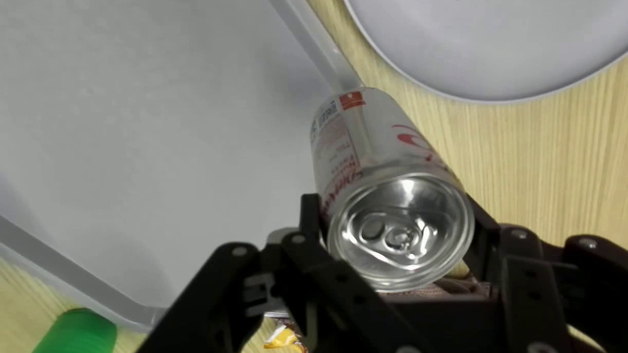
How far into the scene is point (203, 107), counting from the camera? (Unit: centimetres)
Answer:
26.8 centimetres
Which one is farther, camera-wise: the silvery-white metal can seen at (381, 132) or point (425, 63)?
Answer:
Point (425, 63)
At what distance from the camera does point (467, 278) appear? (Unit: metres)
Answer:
0.385 metres
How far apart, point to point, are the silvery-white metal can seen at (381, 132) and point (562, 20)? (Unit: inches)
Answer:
8.0 inches
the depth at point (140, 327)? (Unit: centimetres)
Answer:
35.2 centimetres
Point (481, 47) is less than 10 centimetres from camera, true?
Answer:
No
